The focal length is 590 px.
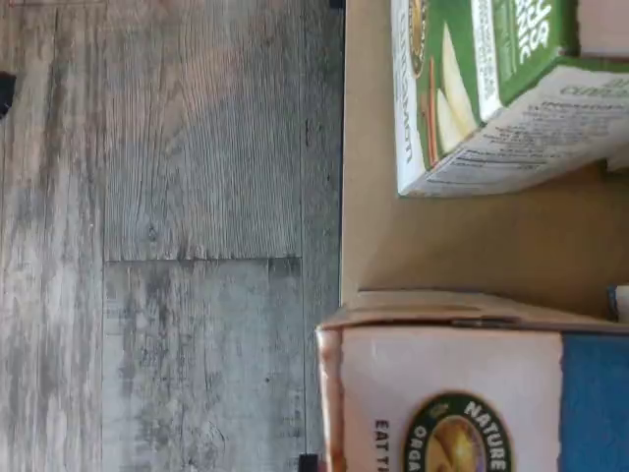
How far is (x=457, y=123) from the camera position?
19.0cm

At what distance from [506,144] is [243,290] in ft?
0.809

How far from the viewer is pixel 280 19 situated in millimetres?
408

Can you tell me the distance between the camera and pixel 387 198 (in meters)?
0.319

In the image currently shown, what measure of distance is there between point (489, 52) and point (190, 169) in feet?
0.923

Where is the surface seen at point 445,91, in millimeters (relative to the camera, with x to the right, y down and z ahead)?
(41, -52, 199)

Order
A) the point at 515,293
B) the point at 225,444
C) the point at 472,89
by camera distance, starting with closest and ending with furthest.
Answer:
the point at 472,89 < the point at 515,293 < the point at 225,444

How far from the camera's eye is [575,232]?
1.040ft

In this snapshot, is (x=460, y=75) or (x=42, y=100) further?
(x=42, y=100)

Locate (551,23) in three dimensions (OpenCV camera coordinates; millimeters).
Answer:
(46, -45, 120)

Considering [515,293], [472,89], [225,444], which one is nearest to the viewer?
[472,89]

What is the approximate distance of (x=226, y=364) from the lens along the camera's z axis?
1.288 ft

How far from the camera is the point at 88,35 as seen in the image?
16.11 inches

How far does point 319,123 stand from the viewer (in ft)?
1.321

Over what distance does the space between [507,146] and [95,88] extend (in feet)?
1.034

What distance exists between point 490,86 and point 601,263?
7.81 inches

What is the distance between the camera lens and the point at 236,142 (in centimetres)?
40.3

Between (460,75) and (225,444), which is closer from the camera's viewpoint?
(460,75)

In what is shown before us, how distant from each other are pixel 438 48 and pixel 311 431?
0.268m

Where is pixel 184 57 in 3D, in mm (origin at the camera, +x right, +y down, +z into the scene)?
(-95, -129, 407)

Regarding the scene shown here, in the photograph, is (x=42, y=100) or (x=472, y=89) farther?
(x=42, y=100)

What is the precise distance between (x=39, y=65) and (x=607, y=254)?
0.379 meters

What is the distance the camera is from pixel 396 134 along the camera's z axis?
306 mm
